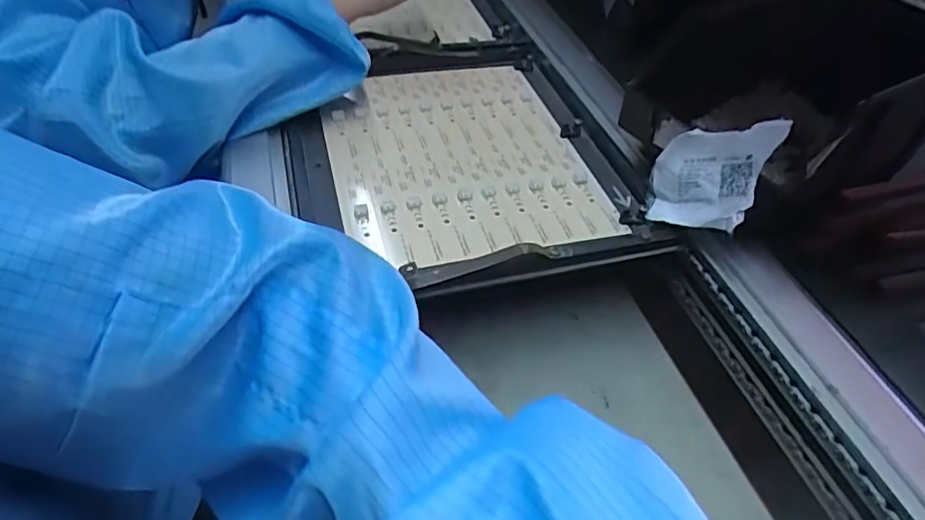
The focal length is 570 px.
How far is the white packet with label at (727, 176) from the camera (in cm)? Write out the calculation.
Endpoints: (645, 217), (792, 121)
Actual span ≈ 12.6 cm
Span in pixels = √((792 − 645)² + (217 − 121)²) = 176 px
Depth = focal length × actual span / span in pixels = 570 × 12.6 / 176 = 40.8 cm
